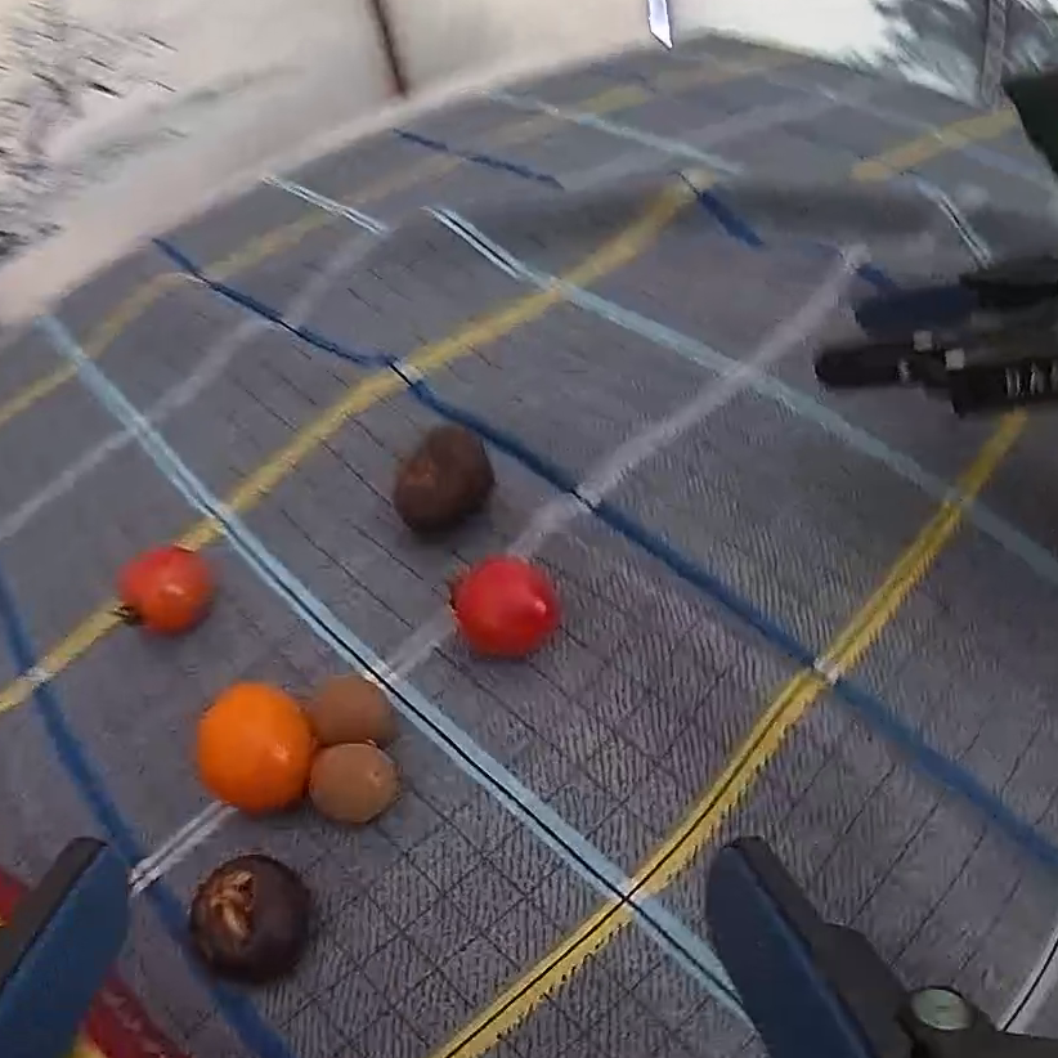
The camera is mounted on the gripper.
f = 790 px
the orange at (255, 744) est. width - 3.5 centimeters.
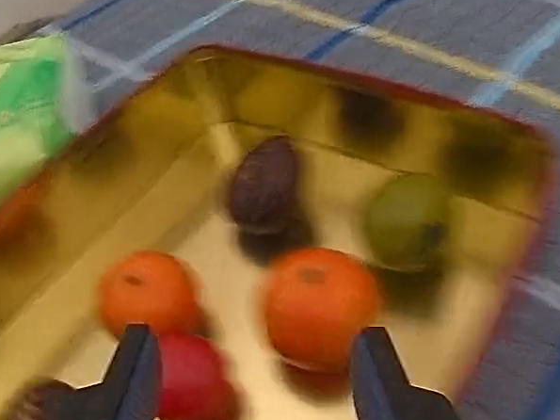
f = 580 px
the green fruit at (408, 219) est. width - 3.1 centimeters.
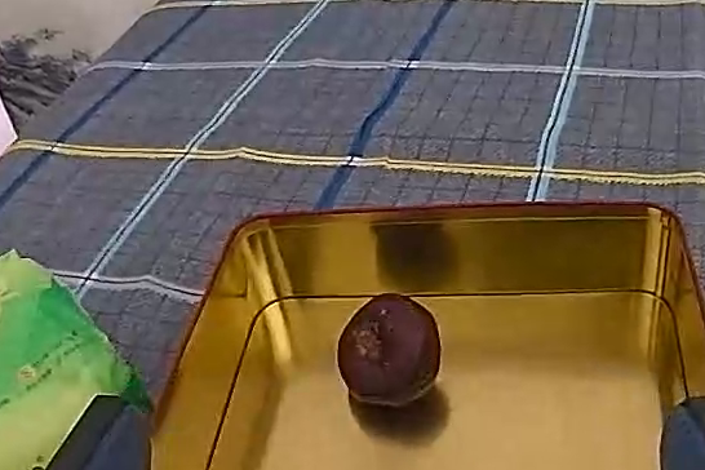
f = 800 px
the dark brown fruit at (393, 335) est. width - 3.9 centimeters.
